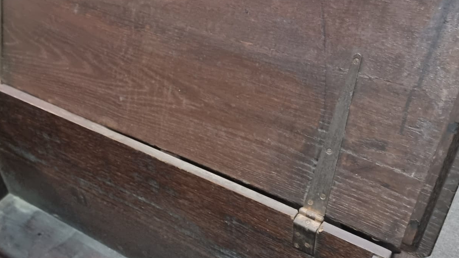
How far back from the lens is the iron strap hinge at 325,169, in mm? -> 1180 mm
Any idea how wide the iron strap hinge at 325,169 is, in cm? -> 3.5 cm
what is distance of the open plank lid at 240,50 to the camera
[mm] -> 1218 mm
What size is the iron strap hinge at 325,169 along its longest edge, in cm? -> 37.4 cm
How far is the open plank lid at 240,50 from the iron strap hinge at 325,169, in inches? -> 10.7 in
